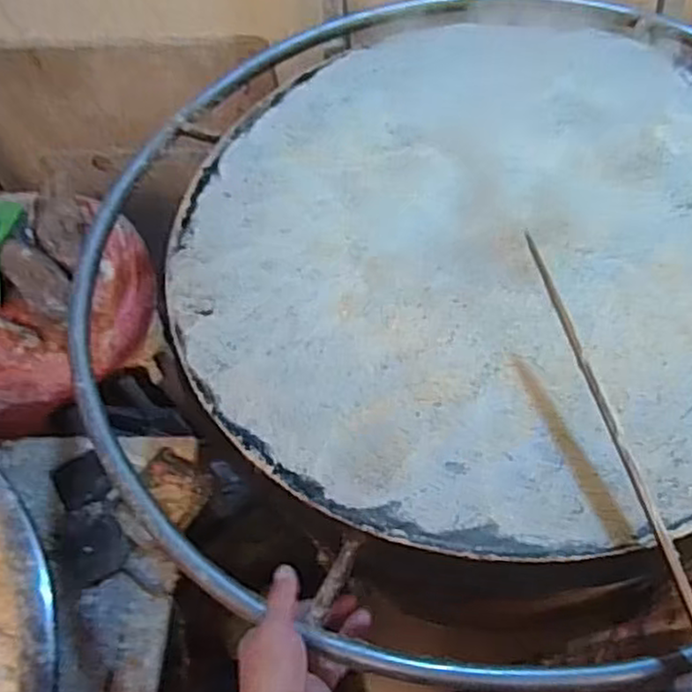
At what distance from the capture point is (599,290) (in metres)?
0.614

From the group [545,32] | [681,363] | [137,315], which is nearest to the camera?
[681,363]

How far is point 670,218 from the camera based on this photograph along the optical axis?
0.652 metres

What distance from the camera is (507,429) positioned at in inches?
21.42

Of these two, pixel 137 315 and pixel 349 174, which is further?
pixel 137 315

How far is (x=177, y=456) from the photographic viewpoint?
817 mm

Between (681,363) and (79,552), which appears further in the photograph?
(79,552)

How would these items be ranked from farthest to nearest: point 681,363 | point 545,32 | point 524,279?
point 545,32 > point 524,279 > point 681,363

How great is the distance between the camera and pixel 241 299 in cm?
66.2

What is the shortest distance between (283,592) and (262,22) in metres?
0.882

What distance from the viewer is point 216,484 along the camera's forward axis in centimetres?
129.5

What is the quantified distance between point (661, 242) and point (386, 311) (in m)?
0.265

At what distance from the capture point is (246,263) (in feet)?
2.251

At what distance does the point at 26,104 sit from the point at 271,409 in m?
0.880

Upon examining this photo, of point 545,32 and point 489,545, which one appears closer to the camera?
point 489,545

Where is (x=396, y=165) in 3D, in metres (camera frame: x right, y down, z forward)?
(0.057, -0.173, 0.738)

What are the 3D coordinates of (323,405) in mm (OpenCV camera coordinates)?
(-16, 54, 585)

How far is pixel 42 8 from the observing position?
115.0 centimetres

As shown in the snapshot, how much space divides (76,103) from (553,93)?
0.812m

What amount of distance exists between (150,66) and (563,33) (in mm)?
661

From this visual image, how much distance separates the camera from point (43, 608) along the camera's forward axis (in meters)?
0.560

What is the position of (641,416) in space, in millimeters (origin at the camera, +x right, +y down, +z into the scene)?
(241, 59, 534)

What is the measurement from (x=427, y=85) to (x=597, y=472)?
0.473m
